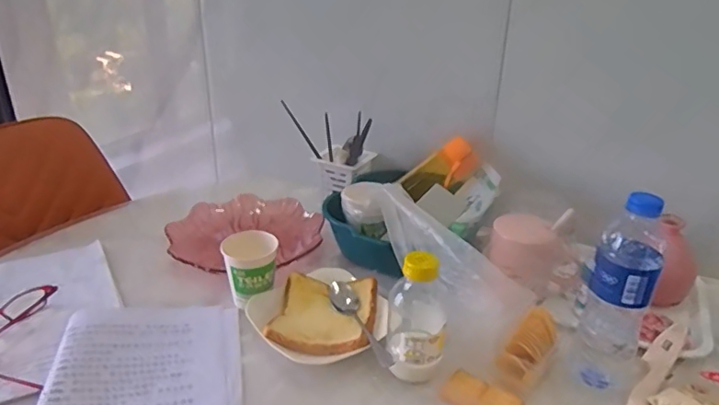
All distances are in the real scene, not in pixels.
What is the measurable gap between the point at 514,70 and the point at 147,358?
643 mm

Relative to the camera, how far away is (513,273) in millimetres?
688

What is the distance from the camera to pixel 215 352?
0.620 meters

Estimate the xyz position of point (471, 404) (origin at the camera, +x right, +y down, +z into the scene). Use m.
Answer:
(0.118, 0.214, 0.552)

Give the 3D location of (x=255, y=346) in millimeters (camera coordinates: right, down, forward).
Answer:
(-126, 174, 630)

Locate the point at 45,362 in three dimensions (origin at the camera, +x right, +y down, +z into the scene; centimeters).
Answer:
(-35.6, 18.1, 59.0)

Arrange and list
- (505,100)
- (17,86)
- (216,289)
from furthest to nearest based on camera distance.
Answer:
(17,86)
(505,100)
(216,289)

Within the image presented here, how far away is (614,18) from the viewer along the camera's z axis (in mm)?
729

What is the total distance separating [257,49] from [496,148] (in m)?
0.570

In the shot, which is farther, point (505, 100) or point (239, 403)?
point (505, 100)

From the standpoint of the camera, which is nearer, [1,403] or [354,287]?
[1,403]

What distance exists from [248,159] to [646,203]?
0.820 m

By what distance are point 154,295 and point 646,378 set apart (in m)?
0.634

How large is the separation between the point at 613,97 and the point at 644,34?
0.300 feet

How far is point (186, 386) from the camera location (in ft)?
1.867

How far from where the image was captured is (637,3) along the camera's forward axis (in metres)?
0.711

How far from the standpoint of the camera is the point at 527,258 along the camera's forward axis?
0.683m

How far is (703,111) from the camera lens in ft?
2.353

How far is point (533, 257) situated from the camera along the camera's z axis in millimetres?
681

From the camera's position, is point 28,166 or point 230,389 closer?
point 230,389

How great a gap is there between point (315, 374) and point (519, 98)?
1.692ft

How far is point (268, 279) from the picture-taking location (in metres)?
0.677

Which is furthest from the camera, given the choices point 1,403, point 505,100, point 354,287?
point 505,100
